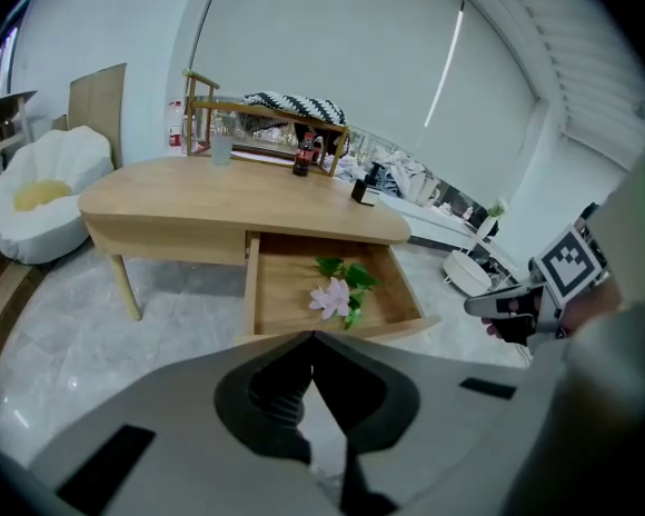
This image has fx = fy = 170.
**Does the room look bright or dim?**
Fairly bright

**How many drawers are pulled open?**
Just one

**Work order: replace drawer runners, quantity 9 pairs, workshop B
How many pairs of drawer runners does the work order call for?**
The work order calls for 9 pairs of drawer runners.

**What's the depth to the cup at pixel (221, 149) (mm)? Number only.**
435

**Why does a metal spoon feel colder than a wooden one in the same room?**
Metal conducts heat away from your hand faster than wood does.

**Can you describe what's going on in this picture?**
A gripper faces a light wooden table in a bright room, with a pink flower and green leaves lying in its open drawer and a white padded chair off to the left.

**How far into the scene is the wooden coffee table at pixel (235, 206), counting from the camera (mm)? Number only.**
293

